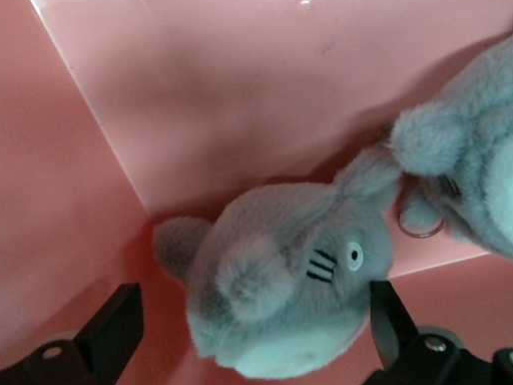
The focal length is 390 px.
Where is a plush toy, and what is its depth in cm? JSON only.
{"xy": [276, 276], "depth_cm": 12.1}
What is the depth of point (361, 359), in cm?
17.9
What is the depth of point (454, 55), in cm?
16.6
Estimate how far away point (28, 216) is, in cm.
13.7
